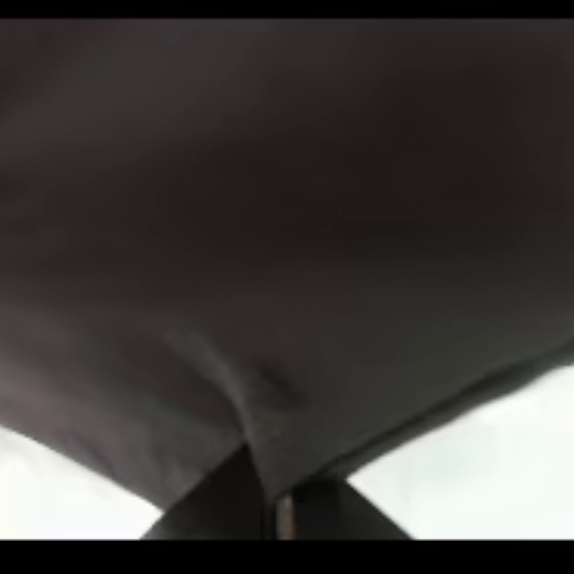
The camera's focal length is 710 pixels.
How far off is the point at x=221, y=488 from whoever took this picture in meters?
0.152 metres
Which is the more distant of the point at x=228, y=510 and the point at x=463, y=516?
The point at x=463, y=516
Estimate depth: the point at x=470, y=482. I need it in meters.
0.283 metres
How long would a straight line from the point at x=470, y=482 to the point at x=228, y=510 be in meters?
0.169 metres
Along the viewing direction, how far away is the point at x=324, y=519 in meters?
0.138 metres
